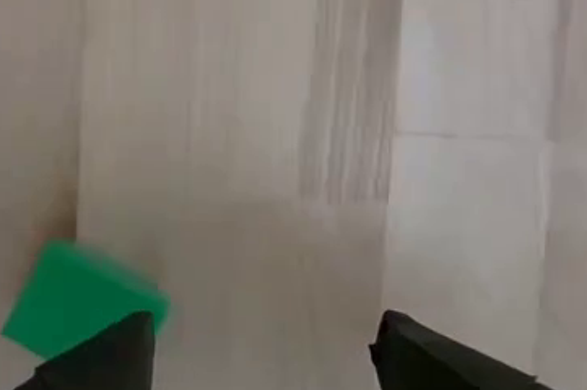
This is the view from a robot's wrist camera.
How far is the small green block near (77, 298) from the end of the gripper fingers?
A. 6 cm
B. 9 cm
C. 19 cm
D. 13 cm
A. 6 cm

